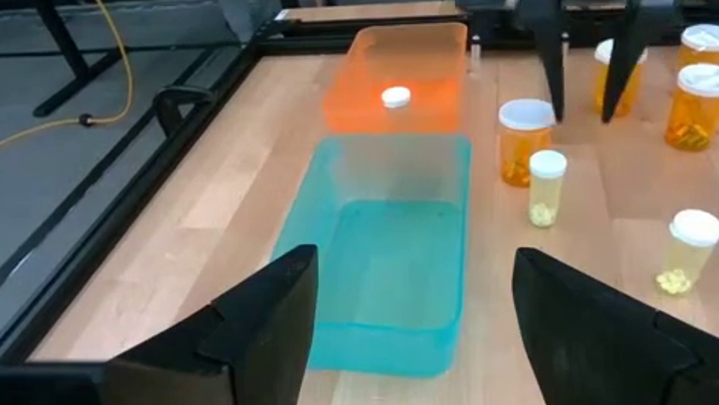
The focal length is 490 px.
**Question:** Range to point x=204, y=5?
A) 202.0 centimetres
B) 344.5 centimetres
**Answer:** B) 344.5 centimetres

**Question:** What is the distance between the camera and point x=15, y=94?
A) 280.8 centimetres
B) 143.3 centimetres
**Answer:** A) 280.8 centimetres

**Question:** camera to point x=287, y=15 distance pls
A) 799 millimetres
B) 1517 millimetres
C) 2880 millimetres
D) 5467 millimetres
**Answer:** A) 799 millimetres

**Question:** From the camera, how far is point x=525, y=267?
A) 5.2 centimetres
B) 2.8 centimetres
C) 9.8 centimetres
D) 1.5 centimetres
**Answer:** C) 9.8 centimetres

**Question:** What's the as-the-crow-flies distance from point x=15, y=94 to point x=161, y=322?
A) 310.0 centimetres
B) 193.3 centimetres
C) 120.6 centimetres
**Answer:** A) 310.0 centimetres

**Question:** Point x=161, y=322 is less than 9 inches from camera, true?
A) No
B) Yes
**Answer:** A) No

